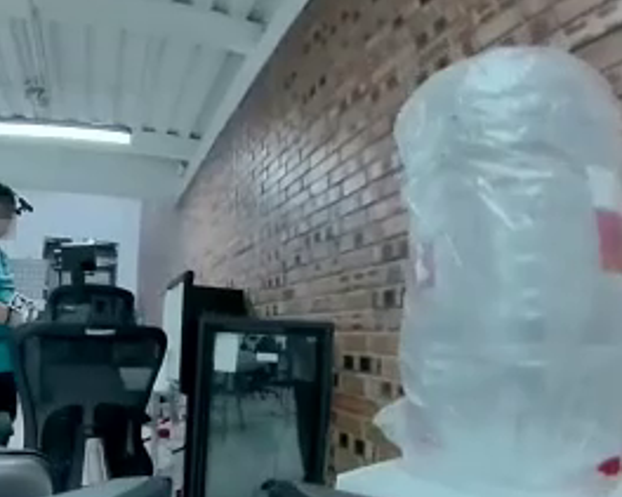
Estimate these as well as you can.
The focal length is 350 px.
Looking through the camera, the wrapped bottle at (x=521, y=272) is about 11.8 in away.
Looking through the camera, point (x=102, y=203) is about 141.1 in away.
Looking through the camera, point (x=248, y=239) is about 70.9 in away.
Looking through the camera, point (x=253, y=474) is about 33.0 in away.
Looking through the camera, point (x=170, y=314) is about 52.4 in away.
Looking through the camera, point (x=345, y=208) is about 44.7 in away.
